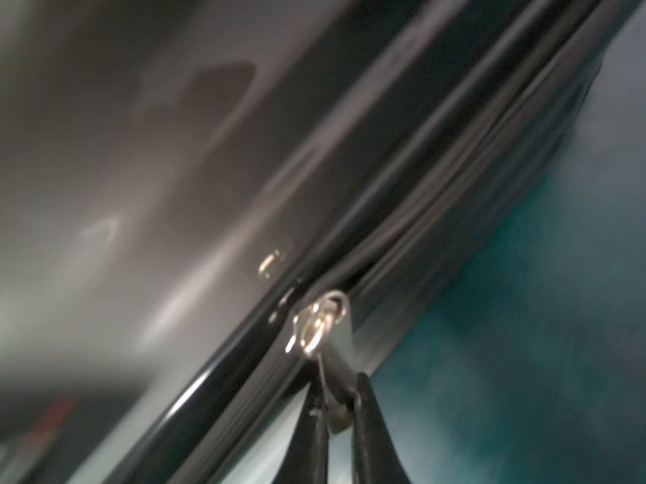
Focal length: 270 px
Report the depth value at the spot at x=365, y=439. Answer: 6.3cm
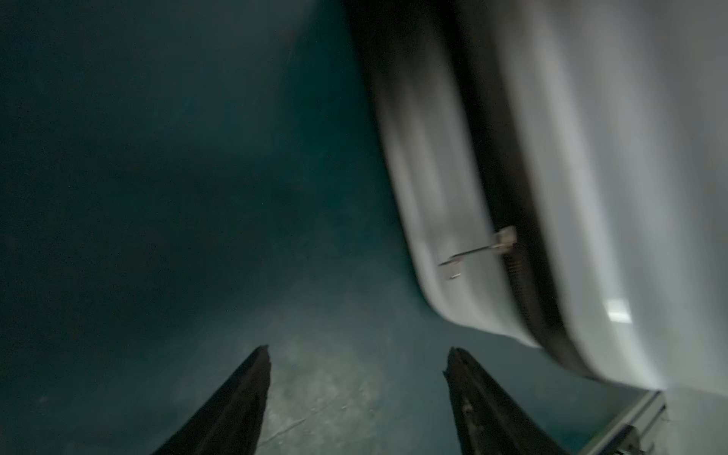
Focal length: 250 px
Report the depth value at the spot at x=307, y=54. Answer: 20.9cm
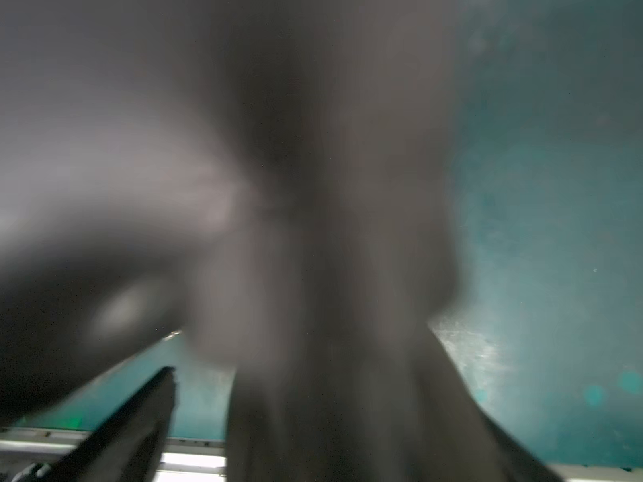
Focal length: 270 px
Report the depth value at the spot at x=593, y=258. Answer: 23.7cm
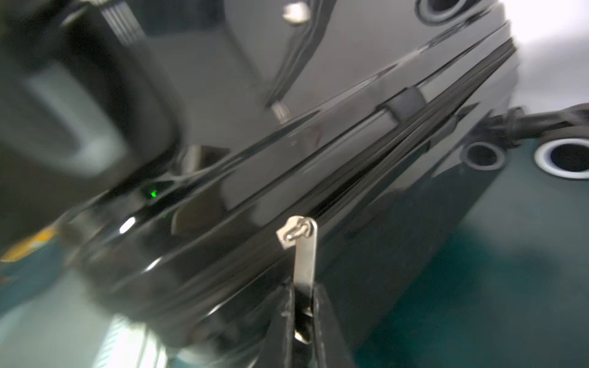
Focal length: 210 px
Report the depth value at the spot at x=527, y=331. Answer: 19.8cm
